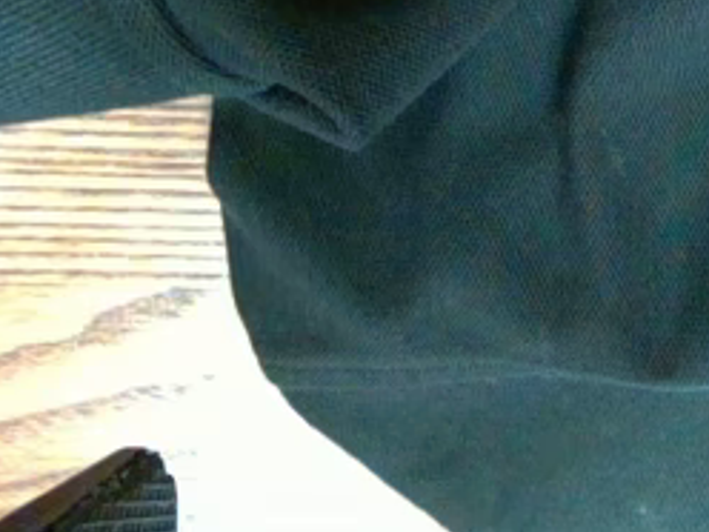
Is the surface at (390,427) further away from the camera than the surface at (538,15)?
yep
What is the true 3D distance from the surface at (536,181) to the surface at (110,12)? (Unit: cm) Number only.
6.9
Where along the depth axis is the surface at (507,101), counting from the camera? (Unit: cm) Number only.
15.0
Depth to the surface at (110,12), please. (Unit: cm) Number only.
13.2
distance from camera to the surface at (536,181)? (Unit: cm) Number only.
15.2
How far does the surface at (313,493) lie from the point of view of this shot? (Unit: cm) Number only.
21.0
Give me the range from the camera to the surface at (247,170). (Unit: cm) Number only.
16.5
